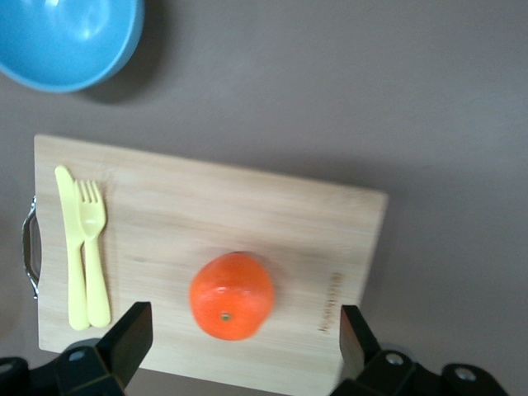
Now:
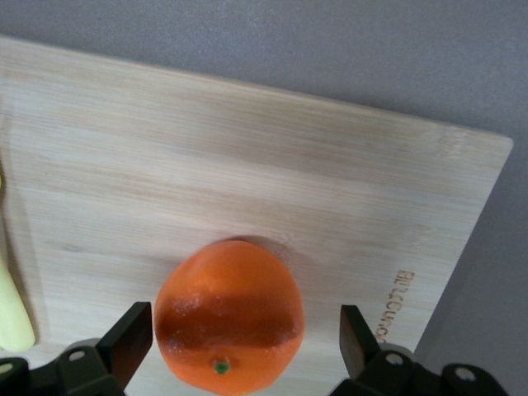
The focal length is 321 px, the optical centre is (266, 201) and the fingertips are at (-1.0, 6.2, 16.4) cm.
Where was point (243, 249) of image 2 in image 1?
[238, 257]
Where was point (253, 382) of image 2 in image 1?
[243, 329]
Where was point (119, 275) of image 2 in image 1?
[165, 277]
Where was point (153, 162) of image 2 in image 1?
[189, 209]
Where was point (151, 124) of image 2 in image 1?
[189, 189]
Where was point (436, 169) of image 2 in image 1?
[346, 211]
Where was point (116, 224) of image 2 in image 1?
[166, 245]
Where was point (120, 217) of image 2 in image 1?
[169, 240]
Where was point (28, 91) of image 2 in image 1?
[127, 173]
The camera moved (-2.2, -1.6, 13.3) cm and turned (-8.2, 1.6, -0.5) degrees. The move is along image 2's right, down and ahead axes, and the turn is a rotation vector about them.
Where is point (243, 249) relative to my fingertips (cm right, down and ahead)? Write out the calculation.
Same point in image 1: (238, 257)
Lens distortion: small
Corrected for the turn = (238, 257) rotated by (8.2, -1.6, 0.5) degrees = (229, 210)
Parallax in y = 210 - 249 = -39 px
Pixels from centre = 210 - 201 = 9 px
Depth = (focal length * move down - pixels from centre * move ahead) / parallax = (321 * (-1.6) - 9 * 13.3) / (-39) = (-513.6 - 119.7) / (-39) = -633.3 / (-39) = 16.2 cm
Right of the camera = (x - centre x) * depth / focal length = (243 - 266) * 16.2 / 321 = -1.2 cm
Down from the camera = (y - centre y) * depth / focal length = (249 - 201) * 16.2 / 321 = 2.4 cm
Offset = (right, down, depth) - fingertips = (-1.2, 2.4, 16.2) - (-1.0, 6.2, 16.4) = (-0.2, -3.8, -0.2) cm
Would closing now pinch that exact spot? no
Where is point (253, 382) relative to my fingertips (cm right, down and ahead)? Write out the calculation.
Same point in image 1: (243, 329)
Lens distortion: small
Corrected for the turn = (243, 329) rotated by (8.2, -1.6, 0.5) degrees = (234, 278)
Parallax in y = 278 - 382 = -104 px
Pixels from centre = 278 - 201 = 77 px
Depth = (focal length * move down - pixels from centre * move ahead) / parallax = (321 * (-1.6) - 77 * 13.3) / (-104) = (-513.6 - 1024.1) / (-104) = -1537.7 / (-104) = 14.8 cm
Right of the camera = (x - centre x) * depth / focal length = (253 - 266) * 14.8 / 321 = -0.6 cm
Down from the camera = (y - centre y) * depth / focal length = (382 - 201) * 14.8 / 321 = 8.3 cm
Offset = (right, down, depth) - fingertips = (-0.6, 8.3, 14.8) - (-1.0, 6.2, 16.4) = (0.4, 2.1, -1.6) cm
Would closing now pinch that exact spot? no
